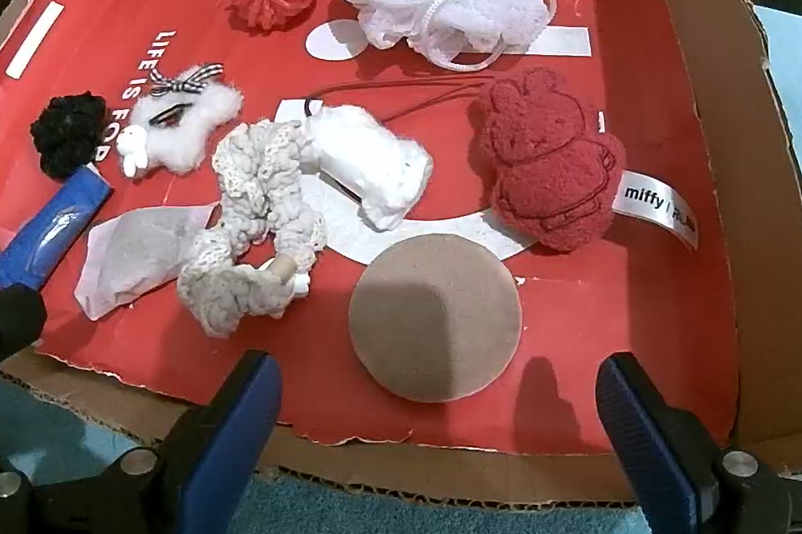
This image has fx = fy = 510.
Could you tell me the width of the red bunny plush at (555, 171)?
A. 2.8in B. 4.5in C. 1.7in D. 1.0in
C.
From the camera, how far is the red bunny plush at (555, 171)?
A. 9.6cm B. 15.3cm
B.
